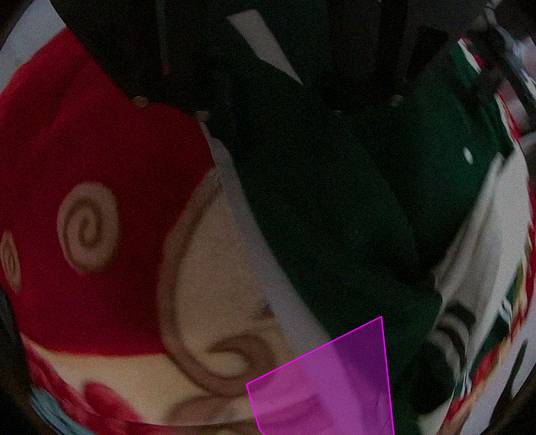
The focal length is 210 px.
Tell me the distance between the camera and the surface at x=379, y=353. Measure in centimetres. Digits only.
10.3
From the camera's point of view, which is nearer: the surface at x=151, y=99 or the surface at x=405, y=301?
surface at x=151, y=99
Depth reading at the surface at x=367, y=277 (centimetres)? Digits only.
10.8
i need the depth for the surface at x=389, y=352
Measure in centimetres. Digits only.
10.1
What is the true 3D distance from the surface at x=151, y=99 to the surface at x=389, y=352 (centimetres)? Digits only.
20.1
